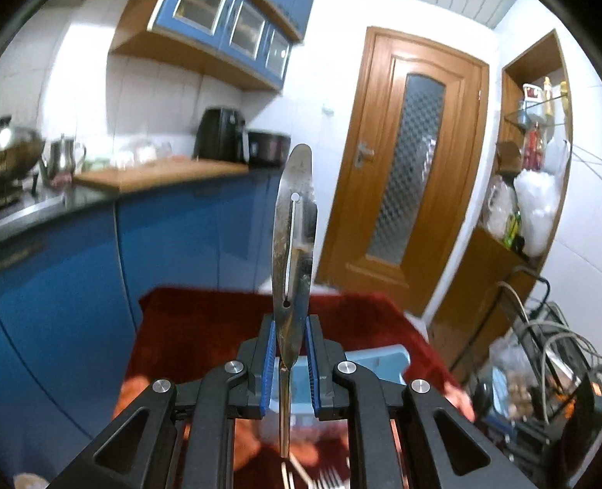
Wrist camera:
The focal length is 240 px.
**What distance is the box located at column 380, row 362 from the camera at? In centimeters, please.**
28.4 cm

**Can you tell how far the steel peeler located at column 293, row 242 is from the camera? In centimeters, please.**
9.6 cm

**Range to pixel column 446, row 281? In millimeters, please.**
1416 mm

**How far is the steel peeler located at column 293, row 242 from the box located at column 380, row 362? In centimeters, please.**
27.1 cm

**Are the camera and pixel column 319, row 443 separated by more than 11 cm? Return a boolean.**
true

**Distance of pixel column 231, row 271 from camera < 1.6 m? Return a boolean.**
true

